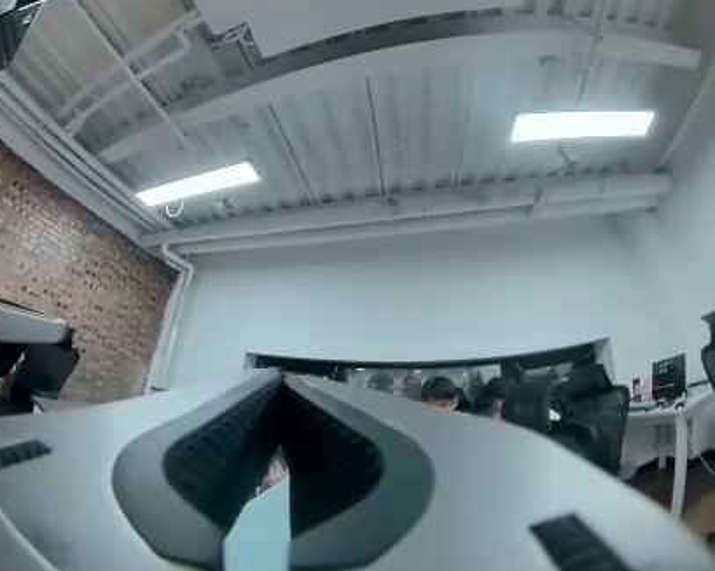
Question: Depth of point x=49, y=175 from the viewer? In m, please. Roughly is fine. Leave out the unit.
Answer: 1.08

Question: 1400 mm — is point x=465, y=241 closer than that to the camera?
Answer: no

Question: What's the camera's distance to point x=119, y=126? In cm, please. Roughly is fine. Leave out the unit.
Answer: 132

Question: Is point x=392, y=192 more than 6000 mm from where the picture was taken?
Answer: no

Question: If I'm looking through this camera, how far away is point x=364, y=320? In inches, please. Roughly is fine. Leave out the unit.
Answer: 98

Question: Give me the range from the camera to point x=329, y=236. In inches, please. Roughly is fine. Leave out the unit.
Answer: 89

